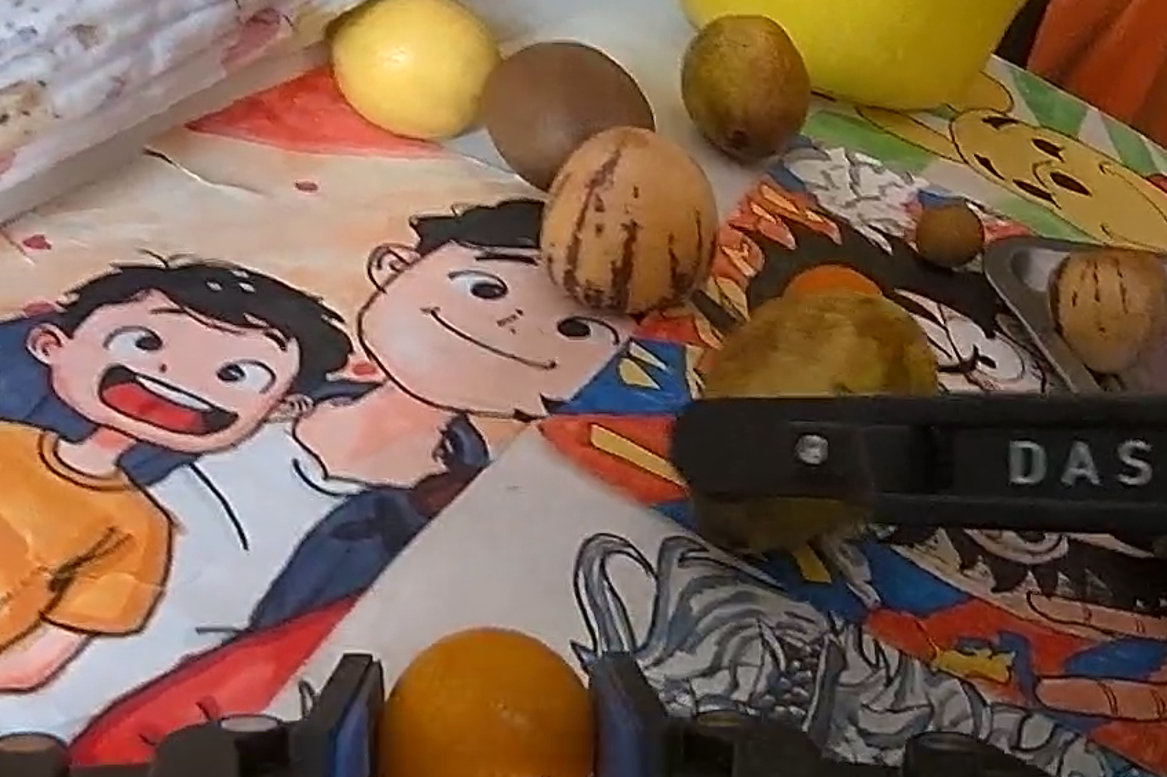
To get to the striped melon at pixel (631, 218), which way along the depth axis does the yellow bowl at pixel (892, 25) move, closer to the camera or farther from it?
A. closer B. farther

A

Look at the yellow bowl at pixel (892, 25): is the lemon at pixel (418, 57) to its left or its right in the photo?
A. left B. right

A

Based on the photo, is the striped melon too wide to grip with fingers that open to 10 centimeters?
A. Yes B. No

B

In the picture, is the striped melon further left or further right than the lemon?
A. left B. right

B

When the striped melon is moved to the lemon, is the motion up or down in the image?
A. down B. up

B

